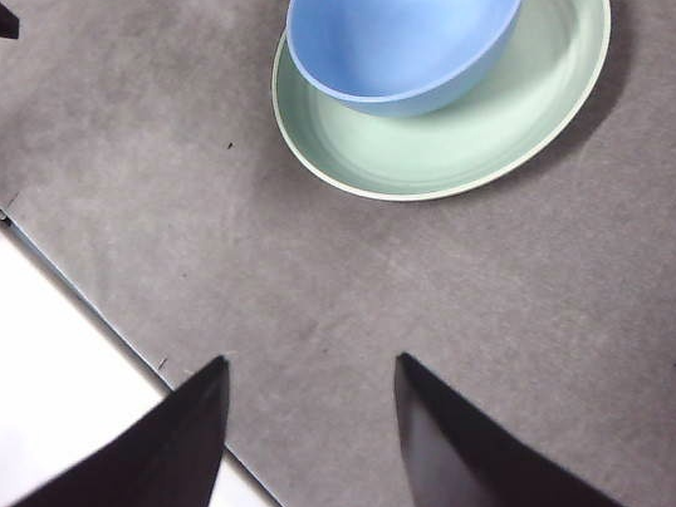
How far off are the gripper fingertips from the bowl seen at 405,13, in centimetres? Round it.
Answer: 31 cm
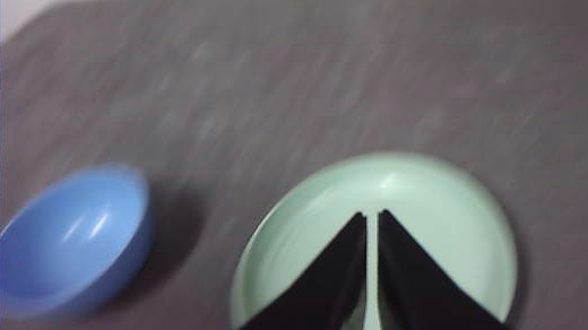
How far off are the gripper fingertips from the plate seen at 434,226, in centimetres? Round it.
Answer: 29 cm
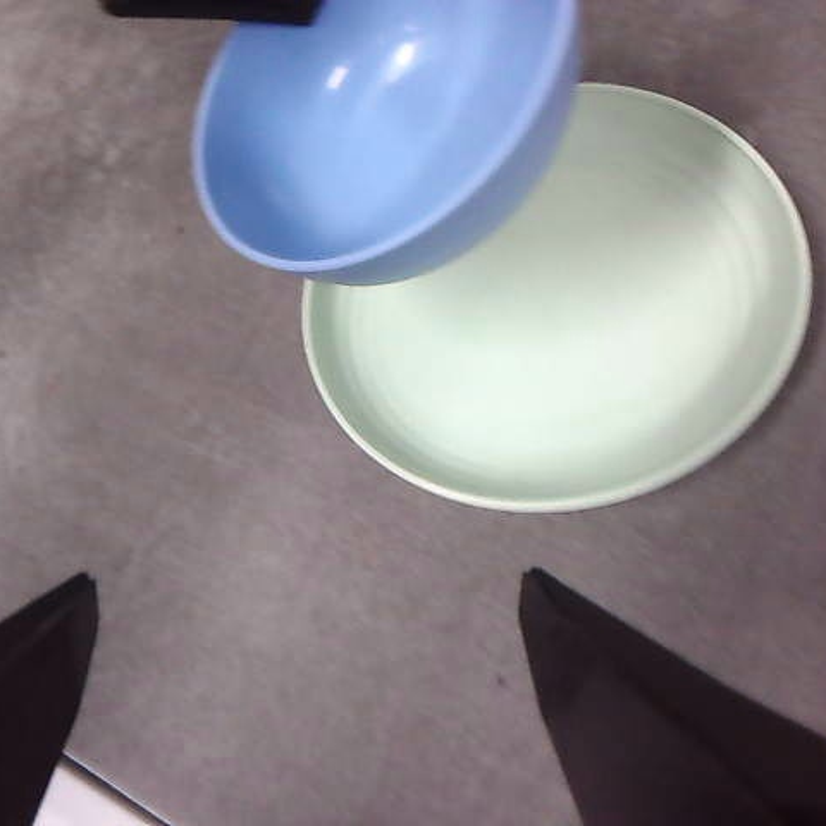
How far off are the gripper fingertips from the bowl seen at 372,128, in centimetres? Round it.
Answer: 23 cm
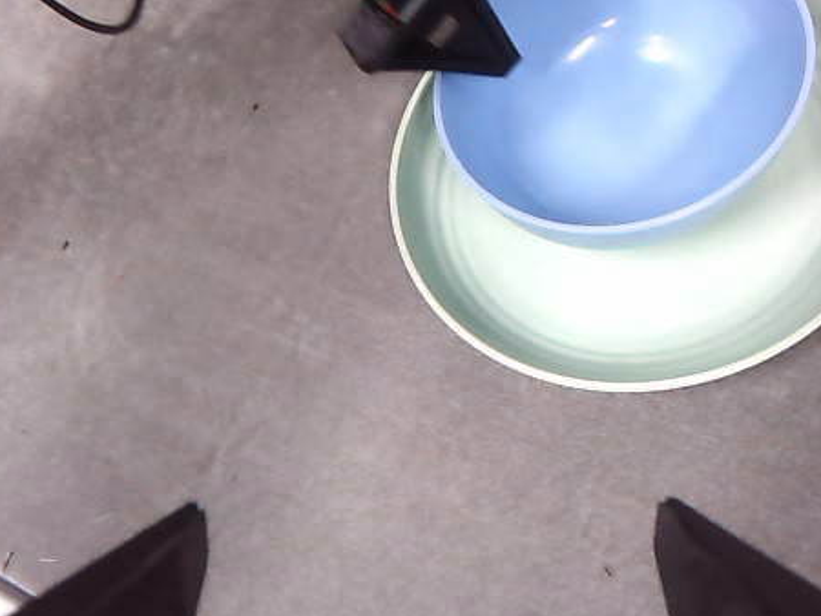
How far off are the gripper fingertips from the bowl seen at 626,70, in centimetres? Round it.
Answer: 30 cm
